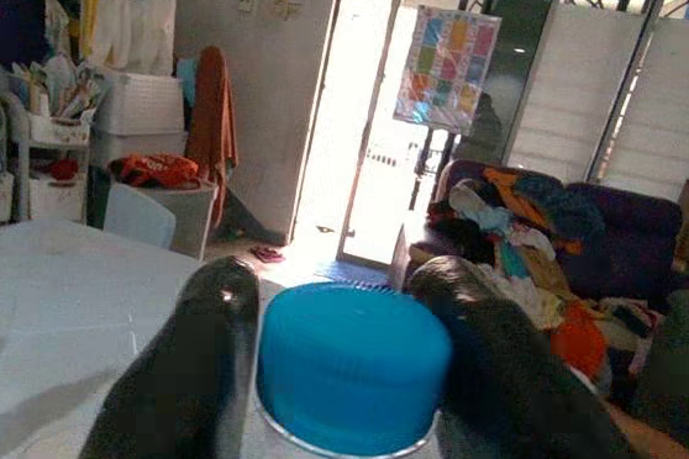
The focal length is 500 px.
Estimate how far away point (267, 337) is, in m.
0.076
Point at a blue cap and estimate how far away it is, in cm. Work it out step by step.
Pixel: (352, 359)
Edge pixels: (258, 361), (442, 384)
Apparent size = √((442 − 258)² + (384 − 361)²) = 185 px
Physical size ≈ 2.8 cm
Depth = focal length × physical size / apparent size = 500 × 2.8 / 185 = 7.6 cm
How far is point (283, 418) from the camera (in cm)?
7.5
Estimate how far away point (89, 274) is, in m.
0.588
